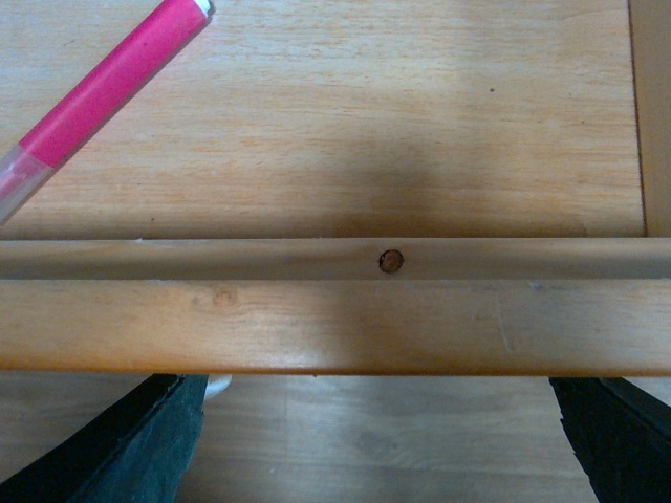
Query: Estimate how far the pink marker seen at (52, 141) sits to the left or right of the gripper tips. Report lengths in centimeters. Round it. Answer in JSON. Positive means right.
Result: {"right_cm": -11}
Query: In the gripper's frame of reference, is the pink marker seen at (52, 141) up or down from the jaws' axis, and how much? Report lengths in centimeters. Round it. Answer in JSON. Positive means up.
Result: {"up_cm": 3}
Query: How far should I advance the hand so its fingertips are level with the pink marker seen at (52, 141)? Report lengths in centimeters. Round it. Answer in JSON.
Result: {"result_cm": 7}
